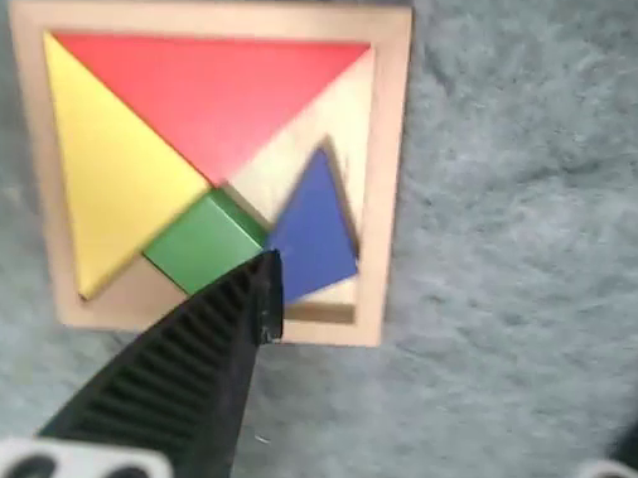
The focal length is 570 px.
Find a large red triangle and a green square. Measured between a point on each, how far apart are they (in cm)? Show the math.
Large red triangle: pixel (216, 88), depth ≈ 17.5 cm
Green square: pixel (204, 244), depth ≈ 19.5 cm
Difference across the image ≈ 5.1 cm
Depth difference = 19.5 − 17.5 = 2.0 cm
Distance = √(difference across the image² + depth difference²) = √(5.1² + 2.0²) = 5.5 cm
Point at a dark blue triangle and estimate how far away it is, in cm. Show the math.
Position in the image: (315, 227)
Edge pixels: (267, 237), (345, 214)
Size in the image = √((345 − 267)² + (237 − 214)²) = 81 px
Physical size ≈ 2.8 cm
Depth = focal length × physical size ÷ size in the image = 570 × 2.8 ÷ 81 = 19.7 cm
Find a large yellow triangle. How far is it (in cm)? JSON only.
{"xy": [115, 184], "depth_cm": 19.0}
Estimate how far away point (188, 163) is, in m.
0.185
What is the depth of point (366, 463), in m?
0.245
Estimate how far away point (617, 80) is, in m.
0.176
